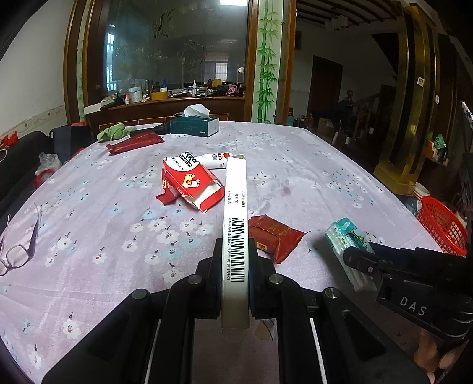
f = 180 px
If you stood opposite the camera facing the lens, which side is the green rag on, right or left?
right
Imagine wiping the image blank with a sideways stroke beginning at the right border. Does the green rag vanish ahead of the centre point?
no
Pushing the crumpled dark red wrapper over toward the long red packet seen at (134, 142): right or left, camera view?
left
